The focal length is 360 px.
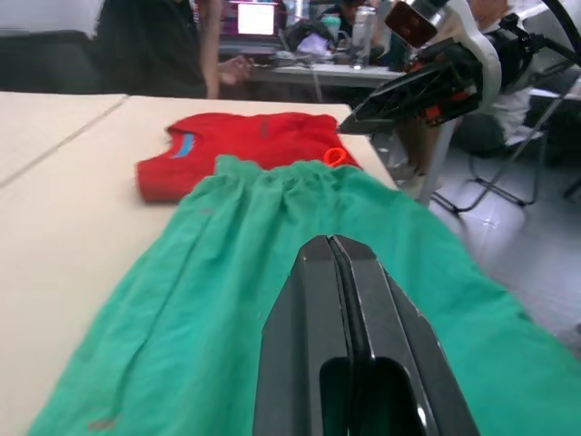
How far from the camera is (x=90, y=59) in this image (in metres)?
0.894

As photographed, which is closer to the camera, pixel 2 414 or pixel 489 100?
pixel 2 414

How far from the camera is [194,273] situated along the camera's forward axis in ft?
0.682

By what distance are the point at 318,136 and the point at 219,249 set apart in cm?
27.4

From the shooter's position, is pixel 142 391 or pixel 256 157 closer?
pixel 142 391

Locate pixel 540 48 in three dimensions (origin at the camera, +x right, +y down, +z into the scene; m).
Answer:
(0.202, -0.135, 0.281)

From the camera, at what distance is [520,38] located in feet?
0.920

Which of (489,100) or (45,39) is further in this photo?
(45,39)

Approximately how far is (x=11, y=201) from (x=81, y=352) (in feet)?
0.748

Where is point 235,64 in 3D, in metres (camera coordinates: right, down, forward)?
(-0.161, -0.452, 1.053)

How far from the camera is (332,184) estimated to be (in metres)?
0.297

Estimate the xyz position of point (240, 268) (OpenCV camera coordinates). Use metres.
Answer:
(-0.029, 0.031, 0.209)

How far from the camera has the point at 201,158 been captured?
15.34 inches

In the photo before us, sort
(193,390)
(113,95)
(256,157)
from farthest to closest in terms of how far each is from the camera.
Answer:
(113,95), (256,157), (193,390)

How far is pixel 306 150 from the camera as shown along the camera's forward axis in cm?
41.9

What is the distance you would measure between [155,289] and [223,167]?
15.1cm

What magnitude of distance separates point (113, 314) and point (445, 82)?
27.4cm

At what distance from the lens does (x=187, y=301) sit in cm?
19.3

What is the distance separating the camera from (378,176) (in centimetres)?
37.7

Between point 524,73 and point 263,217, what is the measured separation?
245 mm

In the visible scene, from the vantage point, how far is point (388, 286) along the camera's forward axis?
2.81 inches

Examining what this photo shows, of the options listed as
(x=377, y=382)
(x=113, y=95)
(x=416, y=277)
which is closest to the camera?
(x=377, y=382)

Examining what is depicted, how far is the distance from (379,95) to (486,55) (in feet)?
0.284
